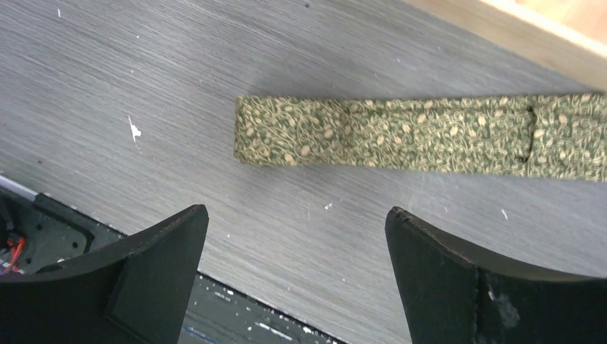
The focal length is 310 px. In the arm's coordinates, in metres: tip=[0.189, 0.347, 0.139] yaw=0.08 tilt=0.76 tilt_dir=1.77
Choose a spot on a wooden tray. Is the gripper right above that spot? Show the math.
Wooden tray: at (550, 30)
Where the gripper would land: (311, 179)
Error right in the image ~ 0.154 m
Error up in the image ~ 0.104 m
Image right, in the arm's axes = (cos(yaw), sin(yaw)) = (cos(0.08), sin(0.08)) = (0.997, 0.080)
Image up, in the arm's axes = (-sin(yaw), cos(yaw)) = (-0.080, 0.997)
Move = error right * image right + error up * image up = 0.154 * (0.997, 0.080) + 0.104 * (-0.080, 0.997) = (0.145, 0.116) m
New position = tip + move = (0.189, 0.347) + (0.145, 0.116) = (0.334, 0.463) m
Length of the move = sqrt(0.145**2 + 0.116**2) = 0.186 m
Lined up (within 0.02 m)? 0.186 >= 0.02, so no
